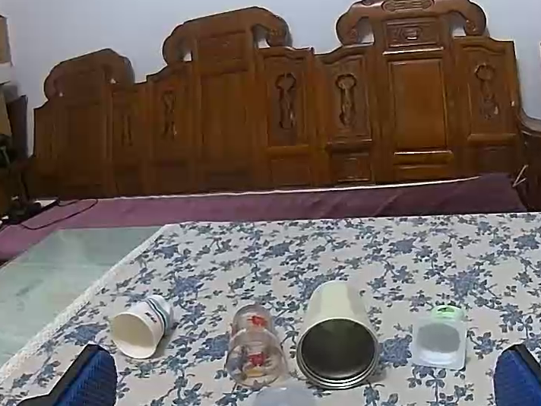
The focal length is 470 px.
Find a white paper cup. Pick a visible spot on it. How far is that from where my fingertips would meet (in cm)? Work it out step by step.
Where the fingertips would meet: at (308, 350), depth ≈ 12.9 cm
White paper cup: at (140, 327), depth ≈ 58.5 cm
Forward = object depth - fingertip depth = 58.5 - 12.9 = 45.6 cm
Right of the fingertips ≈ -21.9 cm
Down from the fingertips ≈ 10.5 cm
Straight-line distance = √(forward² + right² + down²) = √(45.6² + (-21.9)² + 10.5²) = 51.7 cm
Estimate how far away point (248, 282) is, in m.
0.772
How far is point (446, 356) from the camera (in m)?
0.501
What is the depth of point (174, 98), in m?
1.772
